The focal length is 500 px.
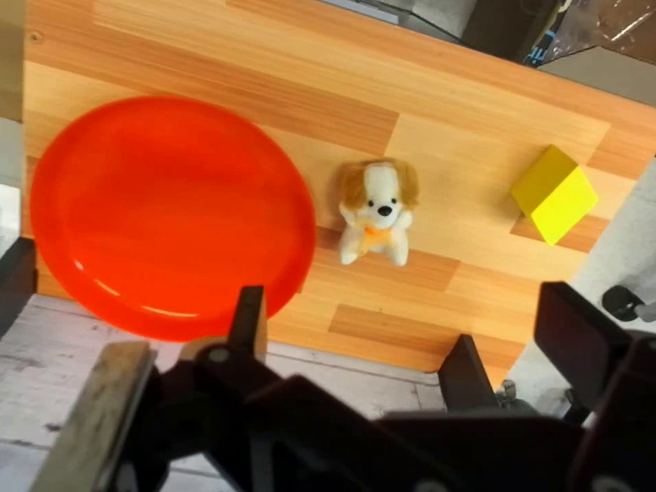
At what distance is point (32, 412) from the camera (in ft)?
1.019

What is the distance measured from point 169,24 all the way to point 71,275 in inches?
7.29

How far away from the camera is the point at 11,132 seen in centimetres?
39.3

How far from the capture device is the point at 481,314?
1.288 ft

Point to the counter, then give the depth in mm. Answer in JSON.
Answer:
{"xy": [462, 163], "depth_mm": 329}

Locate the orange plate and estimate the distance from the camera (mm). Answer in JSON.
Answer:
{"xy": [175, 212], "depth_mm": 338}

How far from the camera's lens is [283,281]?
0.358m

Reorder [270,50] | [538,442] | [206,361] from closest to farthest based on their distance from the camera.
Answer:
[538,442], [206,361], [270,50]

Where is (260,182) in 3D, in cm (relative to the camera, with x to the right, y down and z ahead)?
(-4.4, -4.1, 32.8)

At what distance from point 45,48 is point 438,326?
12.86 inches

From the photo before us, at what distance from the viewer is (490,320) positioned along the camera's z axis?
1.298ft

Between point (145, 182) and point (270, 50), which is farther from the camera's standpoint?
point (145, 182)

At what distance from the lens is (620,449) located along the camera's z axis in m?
0.077

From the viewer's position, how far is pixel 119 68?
29.4 cm

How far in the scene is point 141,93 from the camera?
0.985ft

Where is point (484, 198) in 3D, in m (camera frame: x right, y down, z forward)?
(0.106, -0.032, 0.342)

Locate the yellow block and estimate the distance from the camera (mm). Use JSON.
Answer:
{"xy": [555, 195], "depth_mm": 298}

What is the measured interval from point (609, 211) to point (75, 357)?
1.259 feet

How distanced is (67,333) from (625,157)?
0.401m

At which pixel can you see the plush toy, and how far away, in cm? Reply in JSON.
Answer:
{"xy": [380, 216], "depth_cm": 32.3}

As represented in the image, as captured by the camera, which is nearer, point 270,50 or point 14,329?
point 270,50
